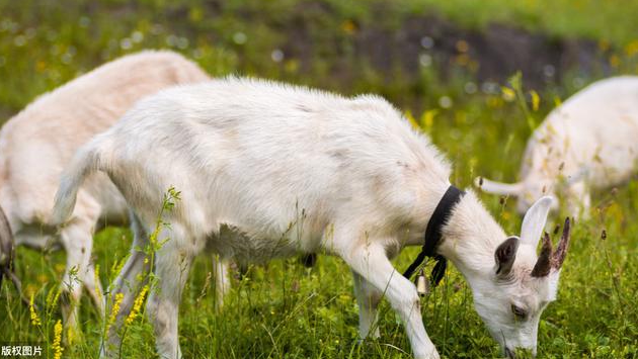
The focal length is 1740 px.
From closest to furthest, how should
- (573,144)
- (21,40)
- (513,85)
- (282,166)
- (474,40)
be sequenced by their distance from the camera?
(282,166) < (513,85) < (573,144) < (21,40) < (474,40)

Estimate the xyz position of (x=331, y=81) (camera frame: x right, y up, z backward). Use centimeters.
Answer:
(15, 116, -2069)

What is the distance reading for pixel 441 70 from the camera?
2208cm

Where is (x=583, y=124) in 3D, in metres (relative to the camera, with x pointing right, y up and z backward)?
(2.26, 0.47, -14.86)

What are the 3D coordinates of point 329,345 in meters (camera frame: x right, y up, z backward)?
(0.05, -0.80, -8.39)

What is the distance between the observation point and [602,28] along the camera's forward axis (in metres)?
24.5

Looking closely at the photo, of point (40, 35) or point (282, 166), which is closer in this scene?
point (282, 166)

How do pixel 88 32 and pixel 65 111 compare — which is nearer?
pixel 65 111

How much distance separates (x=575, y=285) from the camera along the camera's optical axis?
959cm

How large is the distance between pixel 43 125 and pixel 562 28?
1308 centimetres

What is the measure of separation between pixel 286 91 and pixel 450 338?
1498 mm

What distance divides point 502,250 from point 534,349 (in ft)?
2.10

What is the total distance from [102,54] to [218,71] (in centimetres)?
317

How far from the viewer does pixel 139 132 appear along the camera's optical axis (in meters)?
8.38

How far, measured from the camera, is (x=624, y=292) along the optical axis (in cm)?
932

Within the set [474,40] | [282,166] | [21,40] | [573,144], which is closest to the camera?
[282,166]

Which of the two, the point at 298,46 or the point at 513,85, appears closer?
the point at 513,85

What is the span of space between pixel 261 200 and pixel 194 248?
39cm

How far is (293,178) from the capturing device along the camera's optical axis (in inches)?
326

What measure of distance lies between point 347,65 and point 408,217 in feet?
43.3

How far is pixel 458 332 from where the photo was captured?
28.8 feet

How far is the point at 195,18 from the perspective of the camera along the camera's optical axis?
19703 mm

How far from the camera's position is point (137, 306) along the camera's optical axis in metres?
6.64
